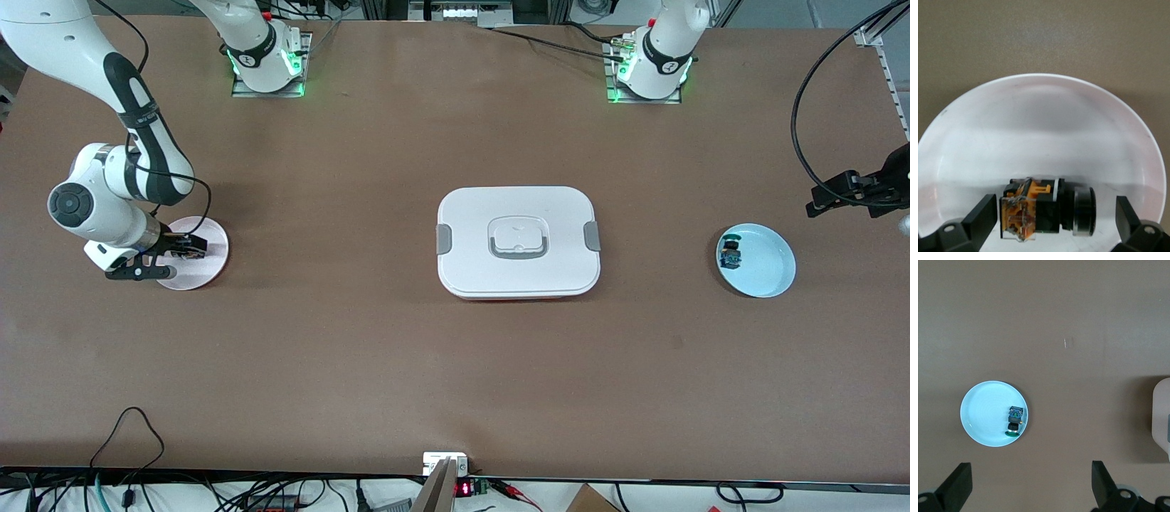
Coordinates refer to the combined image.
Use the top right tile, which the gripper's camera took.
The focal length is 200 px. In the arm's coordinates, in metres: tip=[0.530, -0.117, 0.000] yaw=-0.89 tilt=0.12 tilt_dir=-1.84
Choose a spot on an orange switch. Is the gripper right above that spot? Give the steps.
Orange switch: at (1044, 210)
Going straight down, the gripper lands at: (1058, 200)
Offset right in the image ≈ -0.009 m
Offset up in the image ≈ 0.008 m, after correcting for the viewing angle (in raw pixels, the point is below the landing spot)
Image right, in the arm's axes = (cos(yaw), sin(yaw)) = (cos(-0.89), sin(-0.89)) = (0.629, -0.777)
Image up, in the arm's axes = (-sin(yaw), cos(yaw)) = (0.777, 0.629)
Move = offset right × image right + offset up × image up = -0.009 × (0.629, -0.777) + 0.008 × (0.777, 0.629) = (0.001, 0.012) m
Target = tip + move = (0.530, -0.117) + (0.001, 0.012) = (0.531, -0.105) m
Distance to move = √(0.001² + 0.012²) = 0.012 m
Lined up (within 0.02 m)? 0.012 < 0.02, so yes
